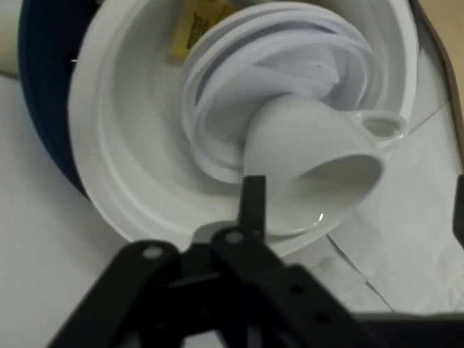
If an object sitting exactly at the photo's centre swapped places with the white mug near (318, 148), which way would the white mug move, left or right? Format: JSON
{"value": "left"}
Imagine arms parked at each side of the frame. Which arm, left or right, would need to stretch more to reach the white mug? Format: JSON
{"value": "left"}
